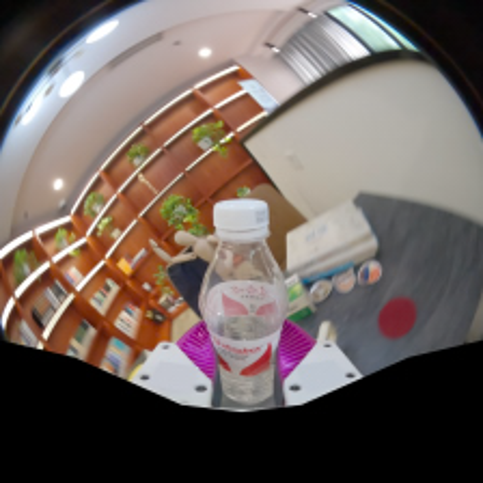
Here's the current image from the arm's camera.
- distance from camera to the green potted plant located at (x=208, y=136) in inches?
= 78
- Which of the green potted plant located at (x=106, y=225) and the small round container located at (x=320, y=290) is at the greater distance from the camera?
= green potted plant
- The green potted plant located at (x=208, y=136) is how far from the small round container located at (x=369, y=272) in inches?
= 87
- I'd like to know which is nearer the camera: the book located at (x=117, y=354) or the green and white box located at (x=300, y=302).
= green and white box
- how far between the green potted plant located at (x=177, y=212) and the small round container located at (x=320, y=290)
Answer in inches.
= 82
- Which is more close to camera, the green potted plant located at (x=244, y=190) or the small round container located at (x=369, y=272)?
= small round container
